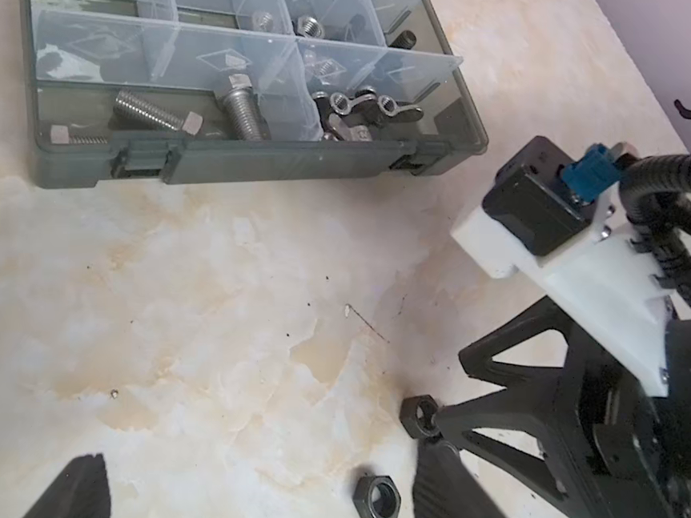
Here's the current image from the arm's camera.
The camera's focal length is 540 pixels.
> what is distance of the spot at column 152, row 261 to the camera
Approximately 27.6 cm.
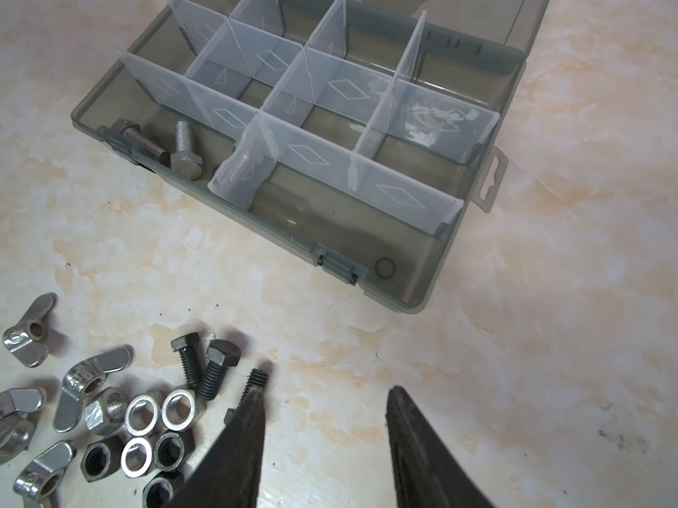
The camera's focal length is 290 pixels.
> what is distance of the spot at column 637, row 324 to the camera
Approximately 20.1 cm.
